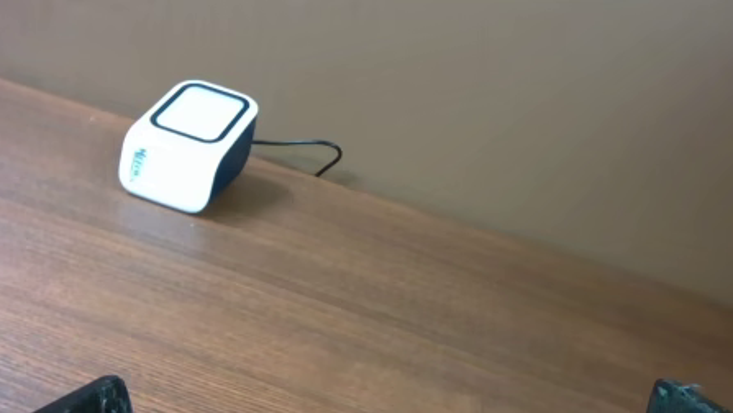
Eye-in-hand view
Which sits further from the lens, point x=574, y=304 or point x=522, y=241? Point x=522, y=241
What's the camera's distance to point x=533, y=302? 20 inches
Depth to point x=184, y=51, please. 25 inches
